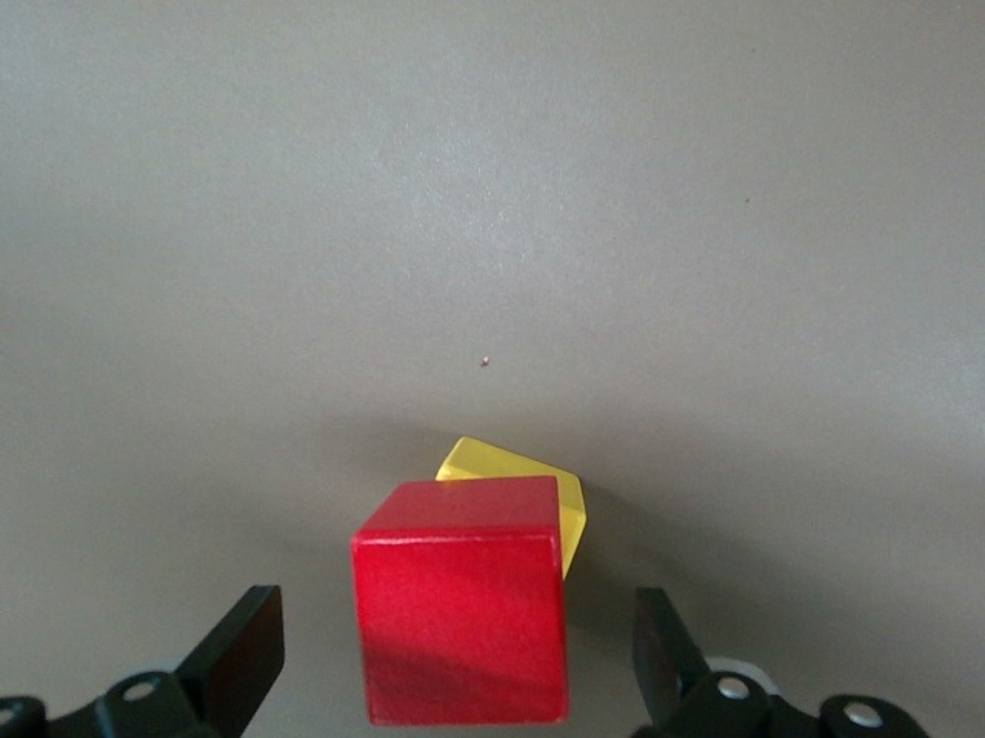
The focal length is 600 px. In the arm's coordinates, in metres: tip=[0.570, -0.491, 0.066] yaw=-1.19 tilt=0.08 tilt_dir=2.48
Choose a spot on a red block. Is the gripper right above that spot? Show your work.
Red block: at (456, 560)
Where the gripper would land: (459, 600)
Gap right in the picture ≈ 0.003 m
Gap up in the picture ≈ 0.021 m
Picture right, in the arm's axes = (cos(yaw), sin(yaw)) = (cos(-1.19), sin(-1.19)) = (0.372, -0.928)
Picture up, in the arm's axes = (-sin(yaw), cos(yaw)) = (0.928, 0.372)
Move = gap right × picture right + gap up × picture up = 0.003 × (0.372, -0.928) + 0.021 × (0.928, 0.372) = (0.021, 0.005) m
Goal = tip + move = (0.570, -0.491) + (0.021, 0.005) = (0.591, -0.486) m
Distance to move = √(0.021² + 0.005²) = 0.022 m
Lined up (within 0.02 m)? 0.022 ≥ 0.02, so no
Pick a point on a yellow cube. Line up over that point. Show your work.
Yellow cube: at (473, 460)
Where the gripper would land: (459, 600)
Gap right in the picture ≈ -0.001 m
Gap up in the picture ≈ 0.026 m
Picture right, in the arm's axes = (cos(yaw), sin(yaw)) = (cos(-1.19), sin(-1.19)) = (0.372, -0.928)
Picture up, in the arm's axes = (-sin(yaw), cos(yaw)) = (0.928, 0.372)
Move = gap right × picture right + gap up × picture up = -0.001 × (0.372, -0.928) + 0.026 × (0.928, 0.372) = (0.024, 0.011) m
Goal = tip + move = (0.570, -0.491) + (0.024, 0.011) = (0.594, -0.480) m
Distance to move = √(0.024² + 0.011²) = 0.026 m
Lined up already (within 0.02 m)? 0.026 ≥ 0.02, so no
